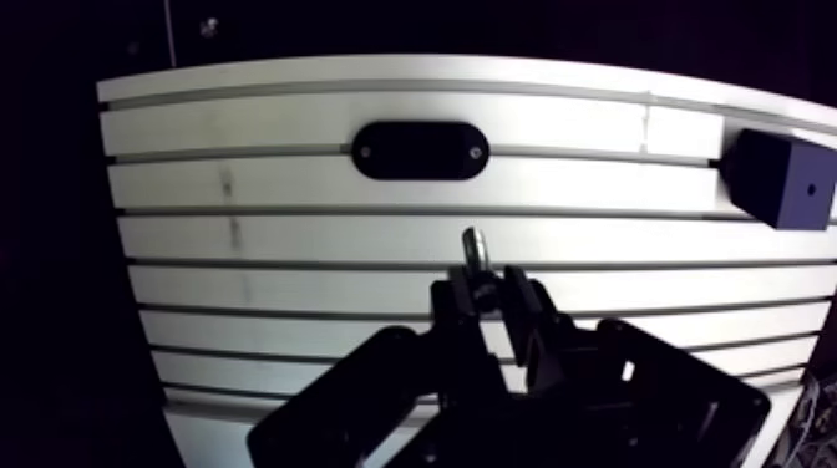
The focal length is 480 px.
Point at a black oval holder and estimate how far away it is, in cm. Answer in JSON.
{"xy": [420, 149], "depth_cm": 35.1}
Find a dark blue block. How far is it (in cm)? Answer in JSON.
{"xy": [781, 178], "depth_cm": 29.4}
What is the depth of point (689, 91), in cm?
33.5
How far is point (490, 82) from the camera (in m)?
0.347
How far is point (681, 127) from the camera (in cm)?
34.8
